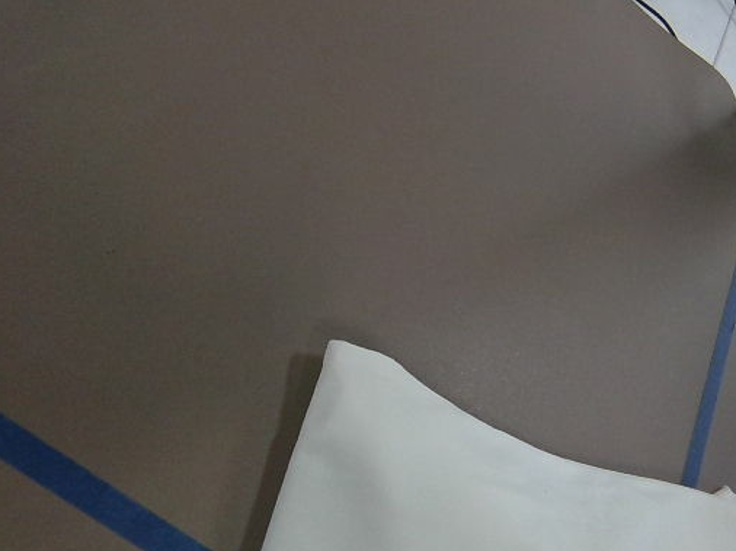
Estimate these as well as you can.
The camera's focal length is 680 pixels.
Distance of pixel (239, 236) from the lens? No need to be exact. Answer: 26 centimeters
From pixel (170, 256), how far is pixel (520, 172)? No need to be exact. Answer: 18 centimeters
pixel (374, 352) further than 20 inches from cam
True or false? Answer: False
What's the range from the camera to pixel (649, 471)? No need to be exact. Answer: 30 centimeters
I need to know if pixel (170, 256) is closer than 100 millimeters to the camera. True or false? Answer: False
